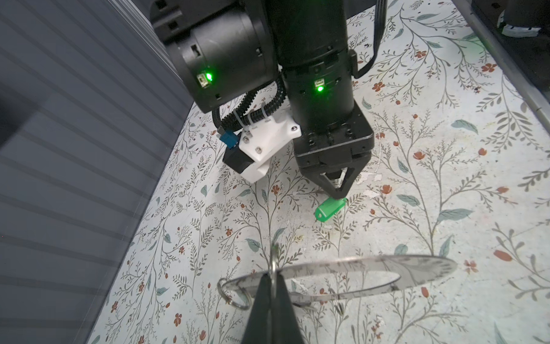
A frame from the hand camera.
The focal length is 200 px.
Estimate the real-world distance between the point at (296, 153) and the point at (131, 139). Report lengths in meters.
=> approx. 0.574 m
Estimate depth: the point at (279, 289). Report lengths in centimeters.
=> approx. 8.3 cm
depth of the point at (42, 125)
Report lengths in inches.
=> approx. 16.3 in
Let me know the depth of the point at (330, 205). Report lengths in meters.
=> approx. 0.284 m
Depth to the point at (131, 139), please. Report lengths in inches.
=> approx. 22.2 in
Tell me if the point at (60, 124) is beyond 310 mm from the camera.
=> yes
